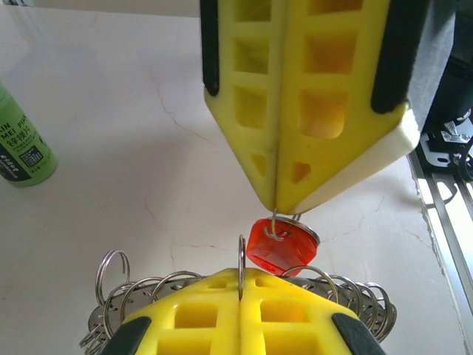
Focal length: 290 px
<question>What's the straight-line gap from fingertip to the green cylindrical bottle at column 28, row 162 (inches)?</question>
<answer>11</answer>
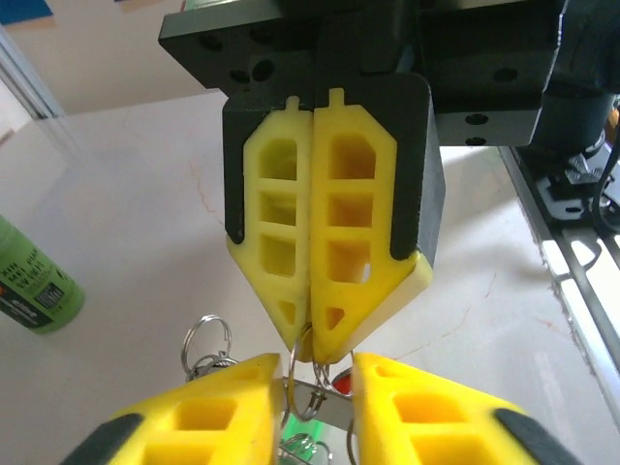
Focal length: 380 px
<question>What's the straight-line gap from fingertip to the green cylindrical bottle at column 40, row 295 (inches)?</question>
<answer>11</answer>
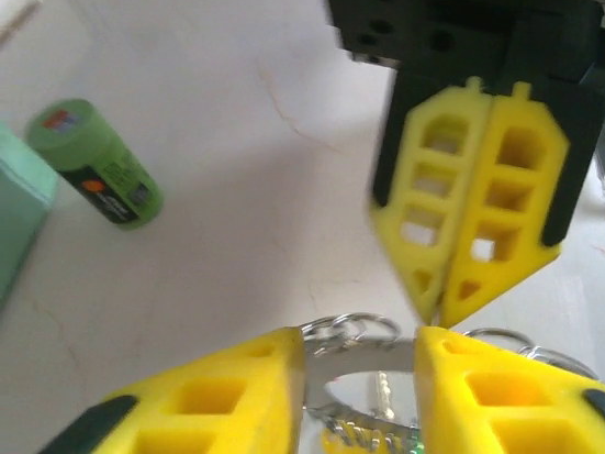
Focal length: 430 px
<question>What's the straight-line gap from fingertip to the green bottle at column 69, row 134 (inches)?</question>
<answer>11</answer>
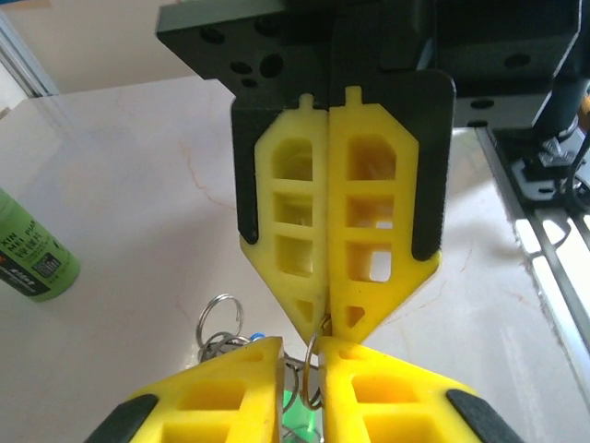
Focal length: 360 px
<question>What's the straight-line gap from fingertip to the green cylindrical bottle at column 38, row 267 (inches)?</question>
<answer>11</answer>
